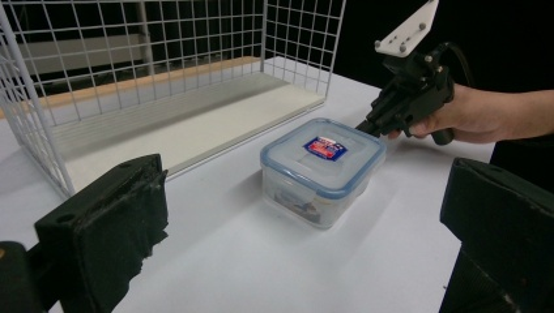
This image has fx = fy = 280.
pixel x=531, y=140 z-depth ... 360 mm
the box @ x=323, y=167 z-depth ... 252 mm
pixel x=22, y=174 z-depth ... 280 mm
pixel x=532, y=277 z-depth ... 62 mm
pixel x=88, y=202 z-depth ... 61 mm
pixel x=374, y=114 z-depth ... 348 mm
